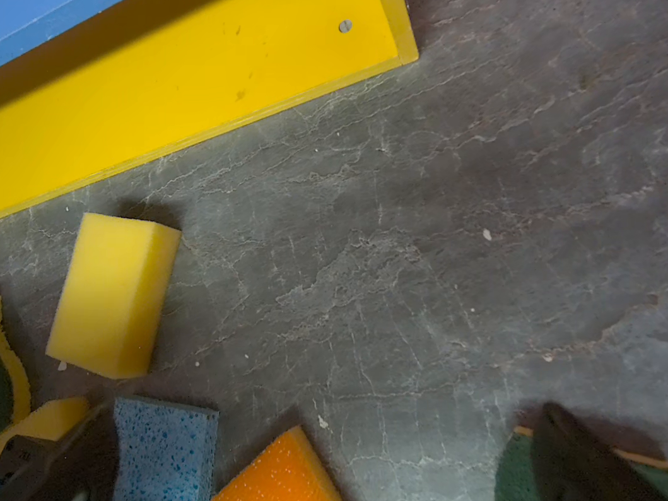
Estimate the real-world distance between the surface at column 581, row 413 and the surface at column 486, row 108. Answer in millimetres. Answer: I'd say 159 millimetres.
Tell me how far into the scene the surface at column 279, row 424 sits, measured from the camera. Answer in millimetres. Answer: Around 272 millimetres.
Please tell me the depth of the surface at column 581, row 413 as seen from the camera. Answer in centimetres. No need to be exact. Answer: Roughly 22 centimetres from the viewpoint.
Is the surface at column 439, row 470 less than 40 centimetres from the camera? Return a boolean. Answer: True
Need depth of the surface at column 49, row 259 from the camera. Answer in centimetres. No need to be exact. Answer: Around 36 centimetres.
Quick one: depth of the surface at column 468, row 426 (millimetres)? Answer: 237 millimetres or so.
